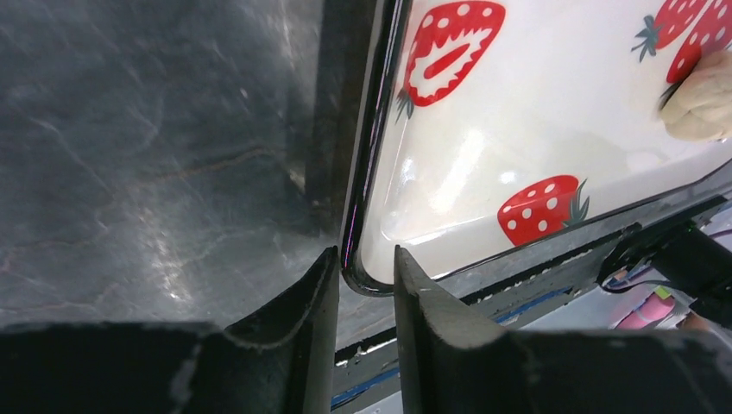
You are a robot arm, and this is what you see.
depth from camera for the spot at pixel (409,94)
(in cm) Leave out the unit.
11.4
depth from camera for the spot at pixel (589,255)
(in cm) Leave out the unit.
35.7
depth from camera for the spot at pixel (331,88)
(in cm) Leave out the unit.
10.8
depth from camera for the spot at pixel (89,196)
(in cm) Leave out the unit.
9.6
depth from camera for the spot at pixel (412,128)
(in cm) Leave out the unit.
12.6
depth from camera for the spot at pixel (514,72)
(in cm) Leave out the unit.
13.4
